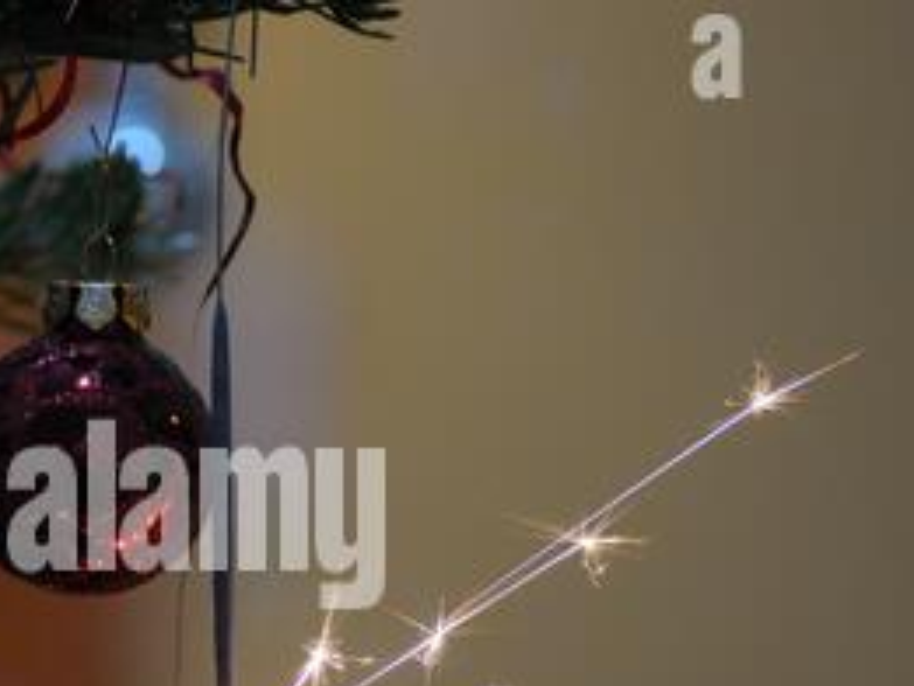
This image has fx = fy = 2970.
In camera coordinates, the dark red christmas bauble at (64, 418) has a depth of 66.8 cm.
